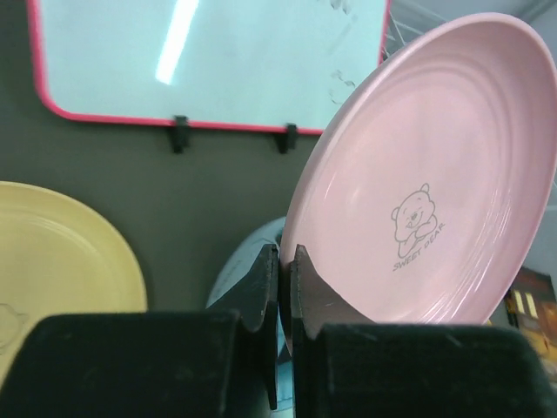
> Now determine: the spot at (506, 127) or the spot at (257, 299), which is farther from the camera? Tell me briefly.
The farther one is the spot at (506, 127).
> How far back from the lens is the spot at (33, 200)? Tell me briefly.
Maybe 0.259 m.
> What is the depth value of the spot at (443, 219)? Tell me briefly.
That's 0.200 m.
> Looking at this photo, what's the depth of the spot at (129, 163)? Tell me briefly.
Around 0.334 m.
